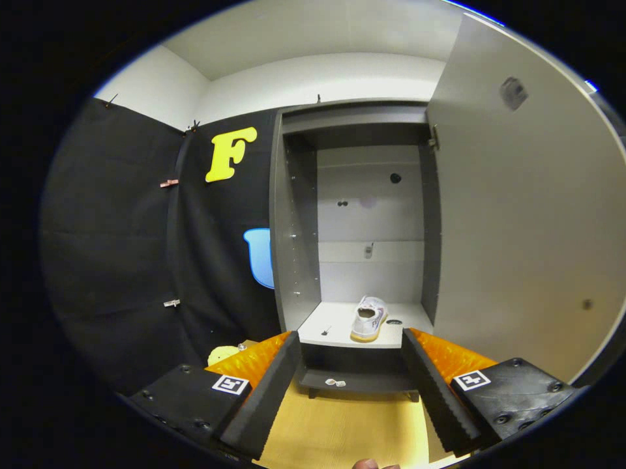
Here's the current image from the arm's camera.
Question: how far away is the point at (340, 245) from the camera in this shot
Answer: Looks like 699 mm.

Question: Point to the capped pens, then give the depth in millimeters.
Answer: I can't see the capped pens here.

Question: Tell me how far it is between the point at (218, 213) and the point at (172, 256).
Answer: 341 mm

Question: What's the length of the vector from the point at (229, 186) to the shoe cabinet located at (293, 260)?
Answer: I'd say 587 mm.

